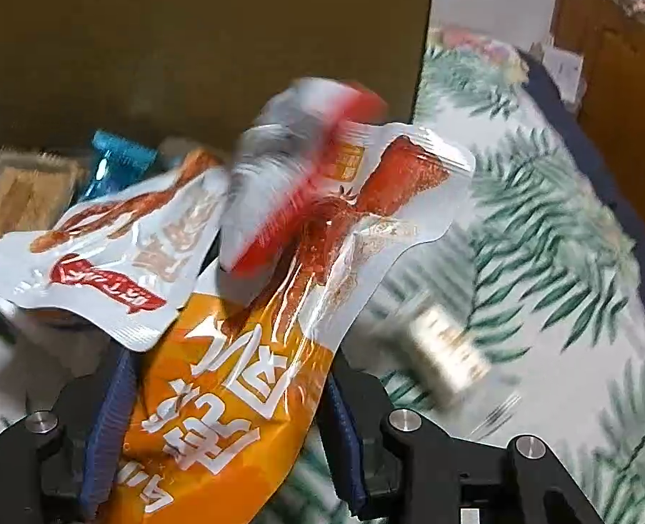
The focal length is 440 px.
the depth at the spot at pixel (361,360) (cm)? Use a full sentence.

From the lens, the spot at pixel (361,360) is about 17.4 centimetres away.

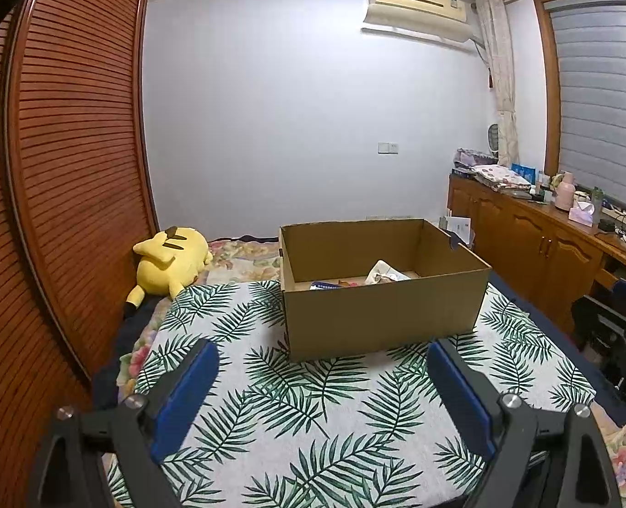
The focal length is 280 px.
the depth at the spot at pixel (125,147) (cm)? Use a full sentence.

From the lens, the spot at pixel (125,147) is about 85.8 centimetres away.

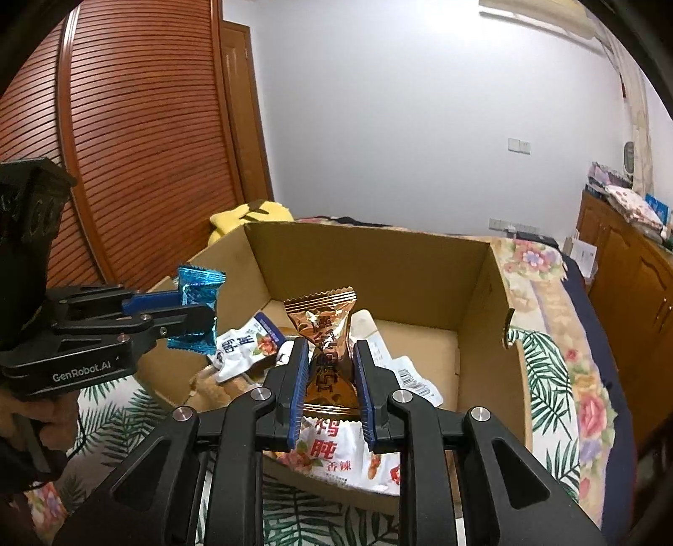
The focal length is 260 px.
the depth at the spot at pixel (465,371) (cm)? Use a full sentence.

From the lens, the spot at pixel (465,371) is about 22.1 centimetres away.

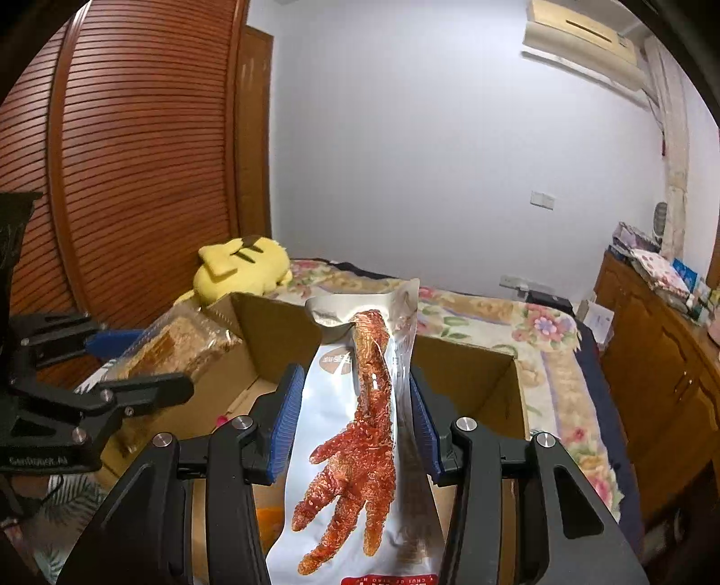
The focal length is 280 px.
the depth at the spot at pixel (362,144) (cm)? Use a full sentence.

From the lens, the spot at pixel (362,144) is about 161.8 centimetres away.

